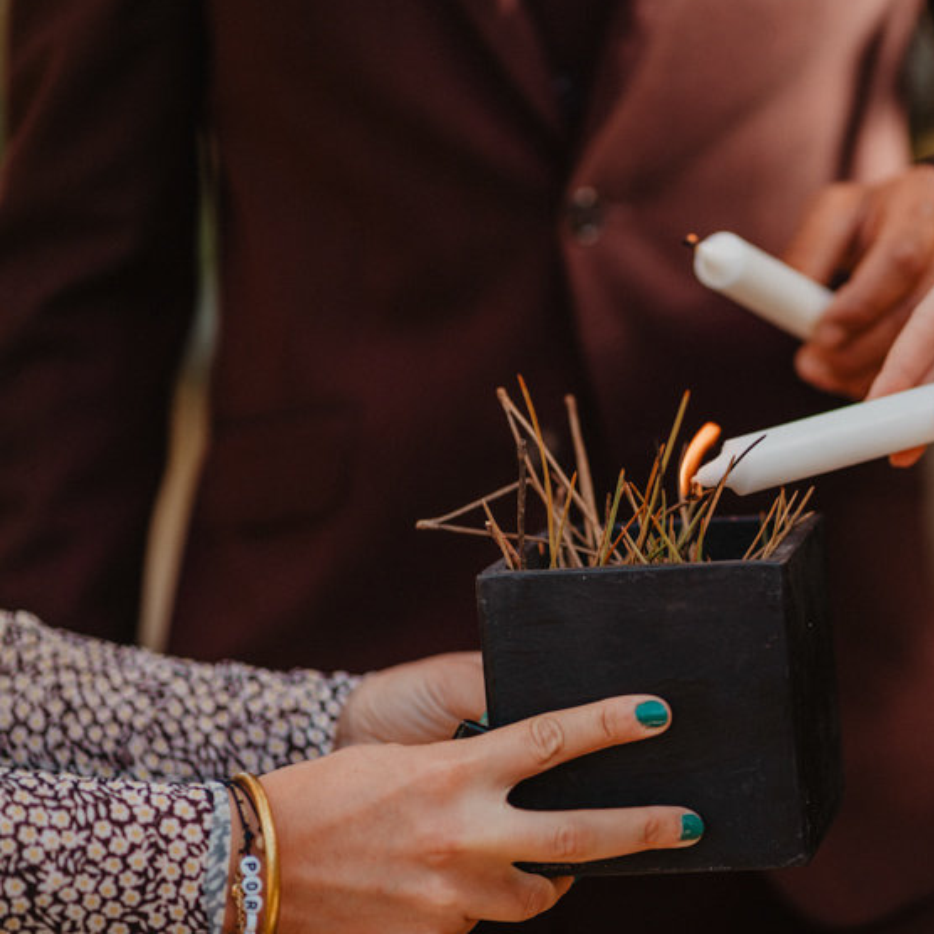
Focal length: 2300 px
I want to know how far the white candle at pixel (859, 435) is from the camera. Give it in inches. Tell me briefly.

Roughly 35.3 inches from the viewpoint.

If you measured straight from the black square vase at pixel (706, 679) to the white candle at pixel (859, 435) with a ruler, what would you get (inches)? Answer in a sentence.

I'd say 4.4 inches.

distance camera the black square vase
Give it in inches. Tell me briefly.

Estimated at 34.5 inches.

